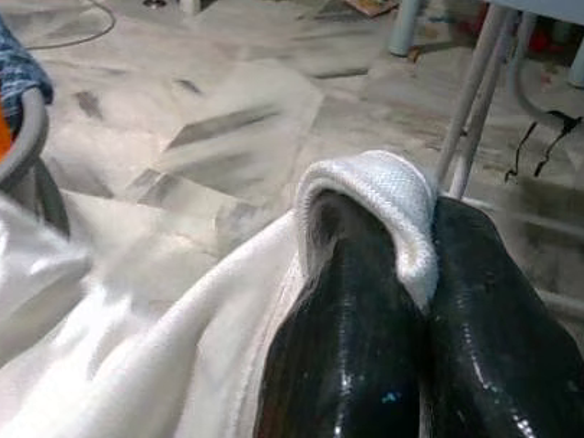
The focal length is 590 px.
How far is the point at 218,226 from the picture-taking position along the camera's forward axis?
1.250m

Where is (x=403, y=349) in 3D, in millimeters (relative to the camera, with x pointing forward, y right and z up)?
(60, 11, -13)

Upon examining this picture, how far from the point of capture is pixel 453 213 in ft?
0.255

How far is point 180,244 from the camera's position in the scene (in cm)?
120.3

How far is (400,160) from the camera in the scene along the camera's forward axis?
8.7 centimetres

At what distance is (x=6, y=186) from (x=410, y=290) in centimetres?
42.9

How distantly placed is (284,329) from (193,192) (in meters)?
1.278

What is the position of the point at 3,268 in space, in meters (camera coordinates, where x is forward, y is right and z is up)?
(0.350, -0.160, -0.027)

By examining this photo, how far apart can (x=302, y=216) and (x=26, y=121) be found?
1.461 ft

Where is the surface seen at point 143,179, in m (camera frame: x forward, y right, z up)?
(1.350, -0.328, 0.090)

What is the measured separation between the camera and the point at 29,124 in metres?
0.478

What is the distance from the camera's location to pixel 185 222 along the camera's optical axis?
125.2 cm

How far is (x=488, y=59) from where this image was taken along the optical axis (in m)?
0.796

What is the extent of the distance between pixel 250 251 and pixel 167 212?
1.180m

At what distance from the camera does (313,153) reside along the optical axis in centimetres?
147.5

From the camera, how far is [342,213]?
79 mm

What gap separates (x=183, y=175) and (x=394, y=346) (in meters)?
1.343
